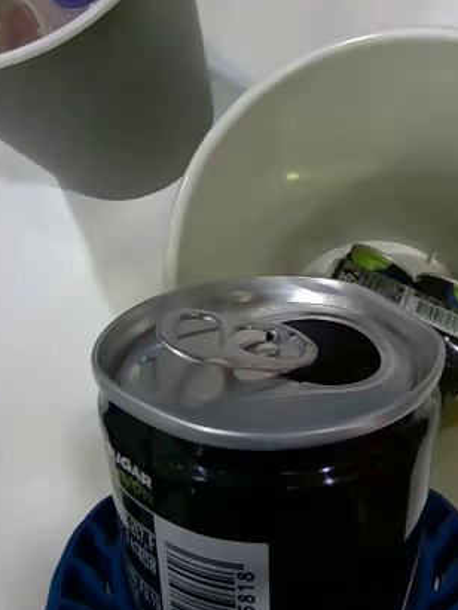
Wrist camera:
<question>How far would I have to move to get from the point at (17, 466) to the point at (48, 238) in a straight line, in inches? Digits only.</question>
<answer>7.3</answer>
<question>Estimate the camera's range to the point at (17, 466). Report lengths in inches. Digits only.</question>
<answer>18.3</answer>
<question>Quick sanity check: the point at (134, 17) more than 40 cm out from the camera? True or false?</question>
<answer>false</answer>
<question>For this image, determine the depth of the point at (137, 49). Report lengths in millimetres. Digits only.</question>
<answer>321</answer>
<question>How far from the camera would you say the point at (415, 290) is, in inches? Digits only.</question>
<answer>14.6</answer>
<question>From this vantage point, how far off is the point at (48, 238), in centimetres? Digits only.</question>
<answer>50.2</answer>
